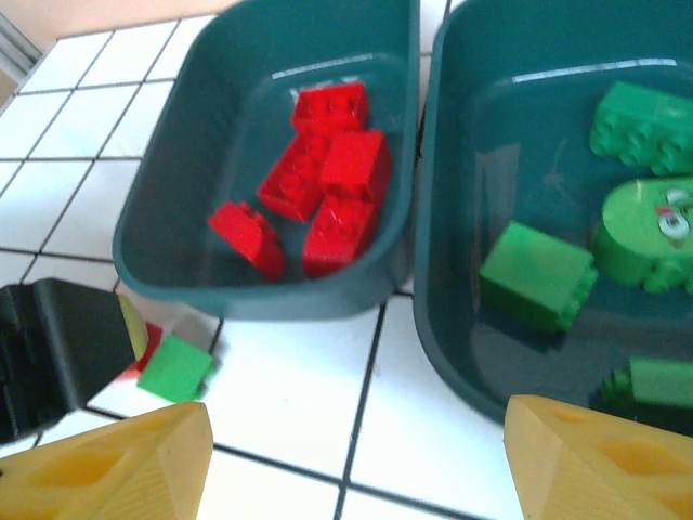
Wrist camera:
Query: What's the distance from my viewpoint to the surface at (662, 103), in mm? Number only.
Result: 210
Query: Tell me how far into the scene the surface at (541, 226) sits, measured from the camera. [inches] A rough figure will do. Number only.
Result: 9
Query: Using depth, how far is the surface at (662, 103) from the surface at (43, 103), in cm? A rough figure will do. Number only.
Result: 57
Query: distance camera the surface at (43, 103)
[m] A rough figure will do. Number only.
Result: 0.47
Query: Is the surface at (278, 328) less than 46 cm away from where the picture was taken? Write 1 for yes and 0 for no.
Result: 1
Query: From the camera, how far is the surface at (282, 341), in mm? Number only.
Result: 248
